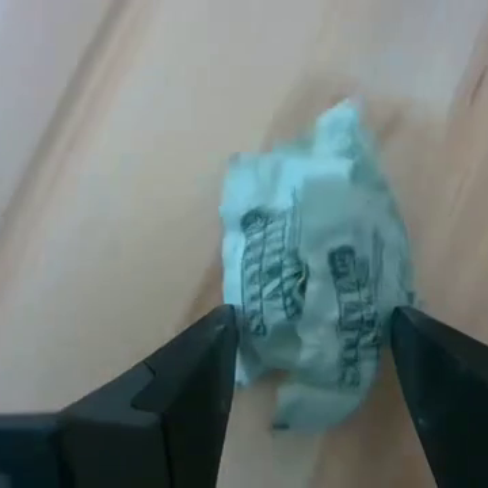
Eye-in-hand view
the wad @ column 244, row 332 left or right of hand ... Left.
